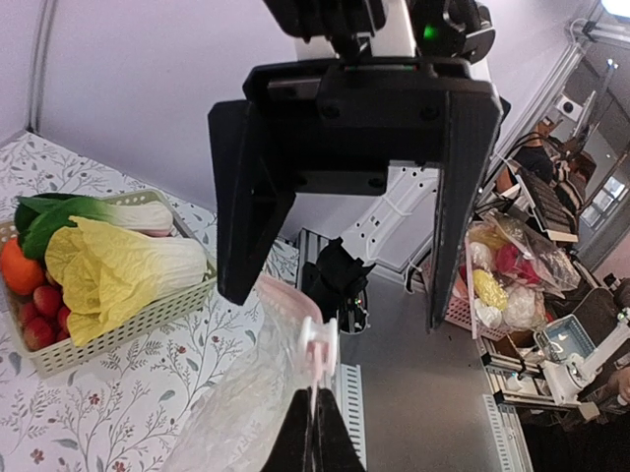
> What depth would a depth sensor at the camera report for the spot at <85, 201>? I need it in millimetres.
Close to 358 mm.
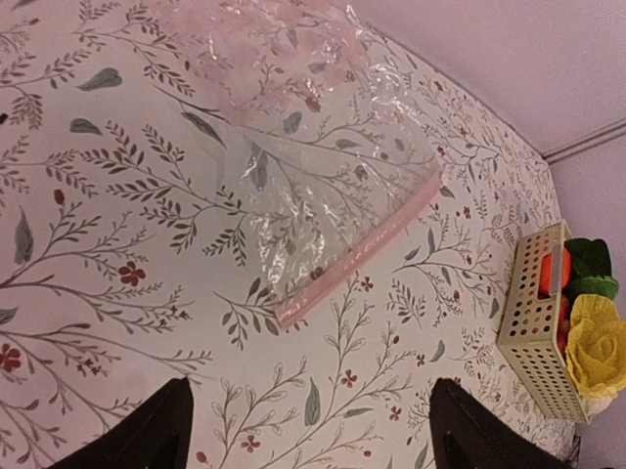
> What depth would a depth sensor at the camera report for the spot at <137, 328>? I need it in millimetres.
Close to 165 mm.
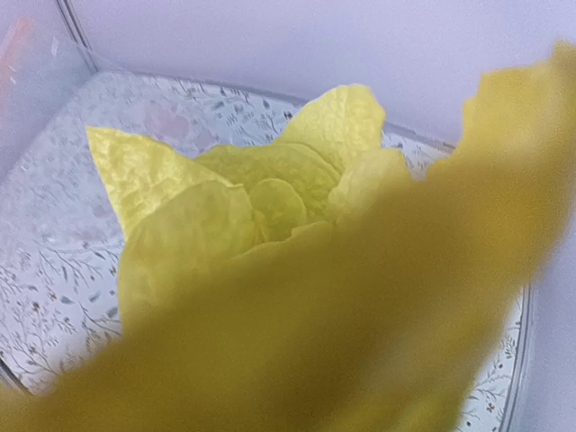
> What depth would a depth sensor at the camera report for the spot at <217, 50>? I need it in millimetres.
Close to 578 mm.
